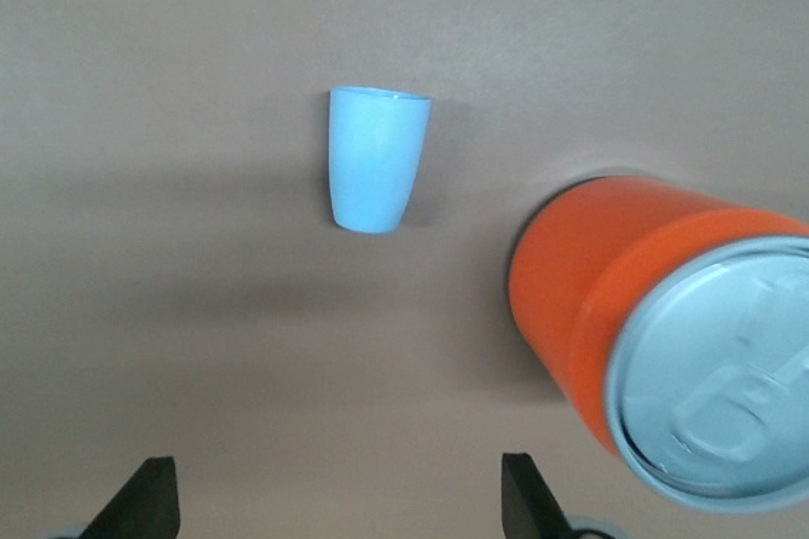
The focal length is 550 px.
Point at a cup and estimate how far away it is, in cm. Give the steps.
Pixel: (378, 126)
Opposite edges: (372, 233), (381, 89)
Size in the image = √((381 − 372)² + (233 − 89)²) = 144 px
Real size ≈ 10.9 cm
Distance = focal length × real size ÷ size in the image = 550 × 10.9 ÷ 144 = 41.6 cm
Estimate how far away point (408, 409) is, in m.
0.53
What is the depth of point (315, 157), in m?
0.47
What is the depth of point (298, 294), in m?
0.50
